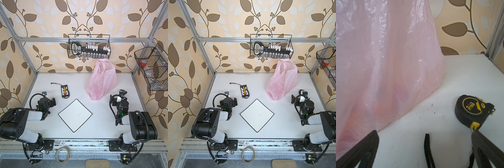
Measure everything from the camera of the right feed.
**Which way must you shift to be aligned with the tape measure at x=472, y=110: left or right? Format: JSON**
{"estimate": "right"}

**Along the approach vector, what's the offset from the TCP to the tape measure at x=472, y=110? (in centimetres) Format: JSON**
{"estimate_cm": 8}

